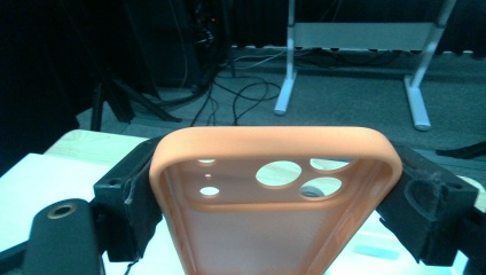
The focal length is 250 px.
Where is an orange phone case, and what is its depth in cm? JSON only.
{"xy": [253, 226], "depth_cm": 9.5}
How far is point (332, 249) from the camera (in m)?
0.105
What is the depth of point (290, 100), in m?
1.595
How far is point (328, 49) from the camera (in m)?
1.987
